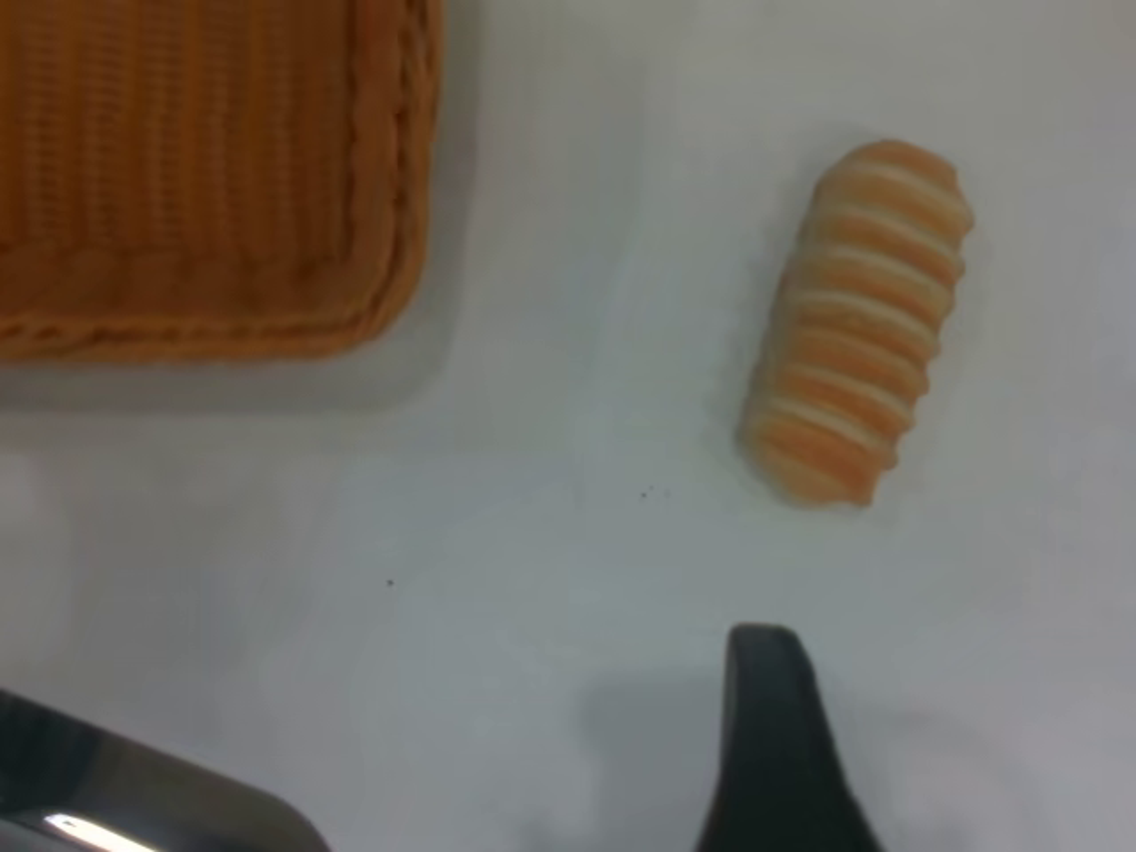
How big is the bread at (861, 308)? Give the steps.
Real size ≈ 14.6 cm
Edge pixels: (801, 503), (912, 145)
Size in the image = √((912 − 801)² + (503 − 145)²) = 375 px
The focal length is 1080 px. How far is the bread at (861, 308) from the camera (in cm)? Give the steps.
Depth = focal length × real size / size in the image = 1080 × 14.6 / 375 = 42.0 cm
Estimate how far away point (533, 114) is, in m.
0.459
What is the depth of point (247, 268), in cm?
42.7
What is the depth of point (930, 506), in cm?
42.3
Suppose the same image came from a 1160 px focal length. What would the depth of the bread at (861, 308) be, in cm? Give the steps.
Depth = focal length × real size / size in the image = 1160 × 14.6 / 375 = 45.2 cm
